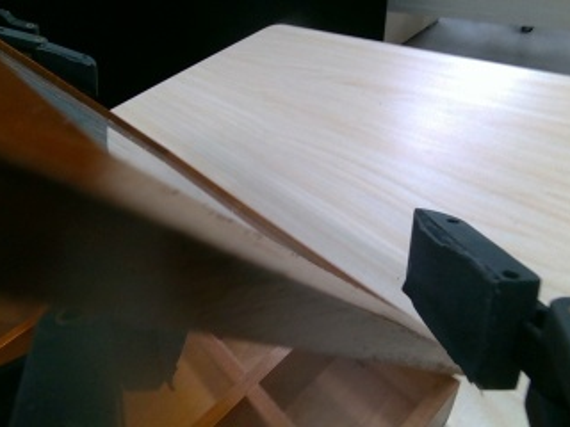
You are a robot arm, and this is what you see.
1. i need the depth for the point at (544, 57)
(in centimetres)
156.7 centimetres.
2. The point at (262, 47) — depth, in centimetres?
61.2 centimetres.
3. What's the distance from my viewpoint to the point at (236, 105), in centimetres?
49.2 centimetres.
